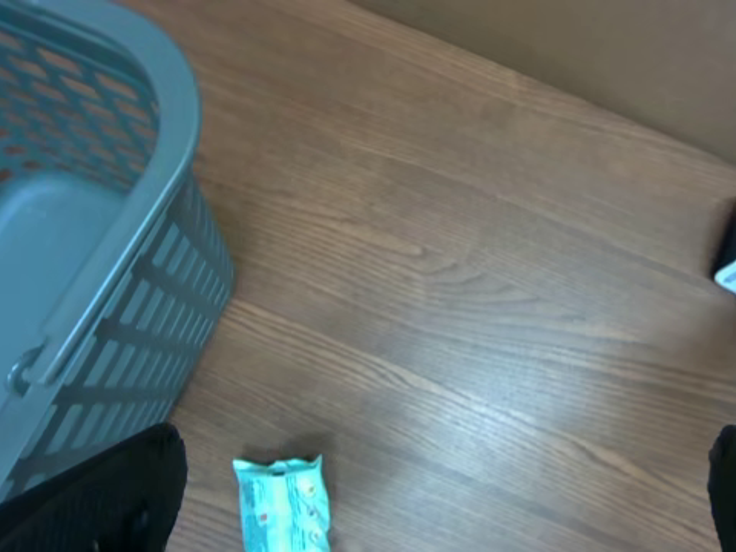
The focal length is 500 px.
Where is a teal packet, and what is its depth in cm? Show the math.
Pixel: (279, 488)
Endpoints: (241, 507), (327, 504)
Span in pixels = √((327 - 241)² + (507 - 504)²) = 86 px
Physical span ≈ 7.1 cm
Distance from the camera = focal length × physical span / span in pixels = 500 × 7.1 / 86 = 41.3 cm
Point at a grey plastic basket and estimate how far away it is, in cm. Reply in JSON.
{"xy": [92, 270], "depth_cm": 21.3}
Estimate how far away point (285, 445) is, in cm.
45.1
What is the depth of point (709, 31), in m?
0.473
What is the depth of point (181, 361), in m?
0.392
